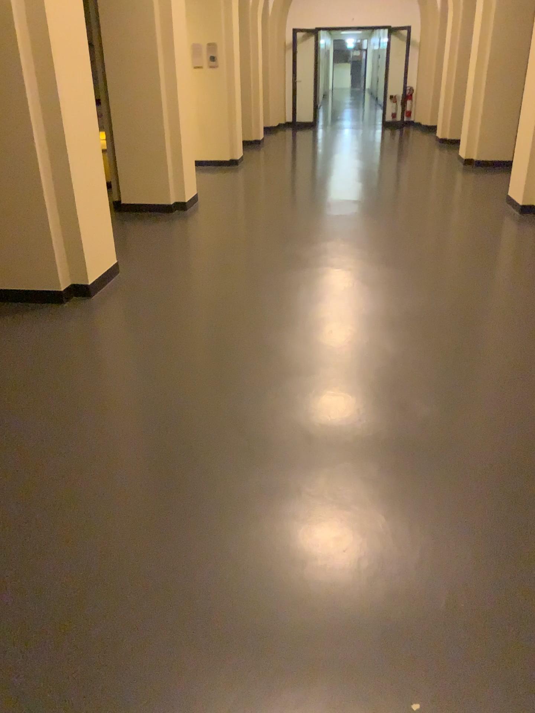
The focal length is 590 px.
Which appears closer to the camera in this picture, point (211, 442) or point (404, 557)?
point (404, 557)

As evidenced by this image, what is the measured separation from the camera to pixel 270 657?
1.53 meters

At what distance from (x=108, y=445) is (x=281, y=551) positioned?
2.96 feet

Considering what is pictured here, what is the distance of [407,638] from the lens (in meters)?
1.58

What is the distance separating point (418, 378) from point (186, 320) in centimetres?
145

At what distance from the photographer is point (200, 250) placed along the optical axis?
4.82 m

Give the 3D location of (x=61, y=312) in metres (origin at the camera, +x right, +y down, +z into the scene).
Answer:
(-1.31, -0.23, 3.77)

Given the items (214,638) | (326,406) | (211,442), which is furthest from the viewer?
(326,406)

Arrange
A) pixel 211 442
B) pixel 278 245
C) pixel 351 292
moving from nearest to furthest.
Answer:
pixel 211 442 < pixel 351 292 < pixel 278 245

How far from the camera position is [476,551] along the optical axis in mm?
1852

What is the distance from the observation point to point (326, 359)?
3088mm

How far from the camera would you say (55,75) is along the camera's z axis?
3.44 m

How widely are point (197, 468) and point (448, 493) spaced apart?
927 millimetres

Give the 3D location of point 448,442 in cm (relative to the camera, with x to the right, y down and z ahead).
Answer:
(74, 38, 239)

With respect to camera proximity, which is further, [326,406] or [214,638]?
[326,406]

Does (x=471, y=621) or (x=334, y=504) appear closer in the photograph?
(x=471, y=621)

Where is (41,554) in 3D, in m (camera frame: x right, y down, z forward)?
(-0.71, 0.65, 1.86)

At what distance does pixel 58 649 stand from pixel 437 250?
4065 mm

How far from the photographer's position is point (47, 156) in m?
3.59

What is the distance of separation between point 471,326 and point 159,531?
228cm

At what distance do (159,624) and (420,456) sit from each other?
3.86ft

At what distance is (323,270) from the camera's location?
4.36m

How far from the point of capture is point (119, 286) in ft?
13.6
